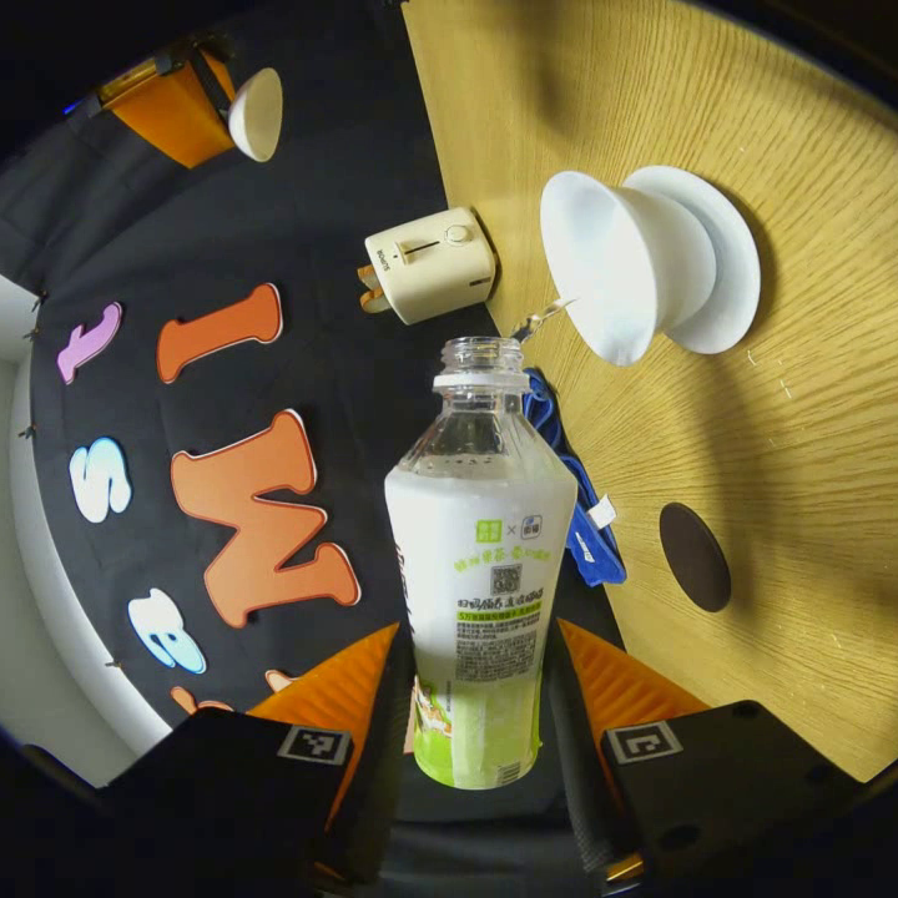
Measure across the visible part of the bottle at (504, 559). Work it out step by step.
Real size ~ 4.5 cm
Endpoints: (402, 571), (562, 553)
Apparent size = sqrt((562 - 402)**2 + (571 - 553)**2) = 161 px
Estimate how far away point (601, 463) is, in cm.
40.9
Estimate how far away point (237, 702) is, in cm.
58.8
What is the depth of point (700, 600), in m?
0.269
